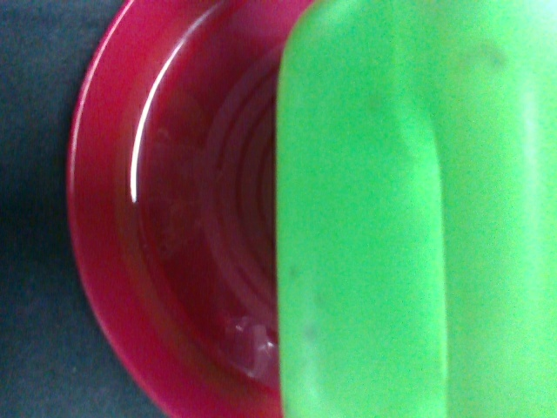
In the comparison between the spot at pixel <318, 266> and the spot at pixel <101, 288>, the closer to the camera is the spot at pixel <318, 266>.
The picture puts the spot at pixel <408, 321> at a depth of 9.5cm.
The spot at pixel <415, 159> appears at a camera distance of 9.2cm.
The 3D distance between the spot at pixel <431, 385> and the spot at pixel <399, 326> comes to 1.2cm.
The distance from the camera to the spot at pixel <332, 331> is 9.6cm.
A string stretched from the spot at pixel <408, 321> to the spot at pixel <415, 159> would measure 2.9cm.
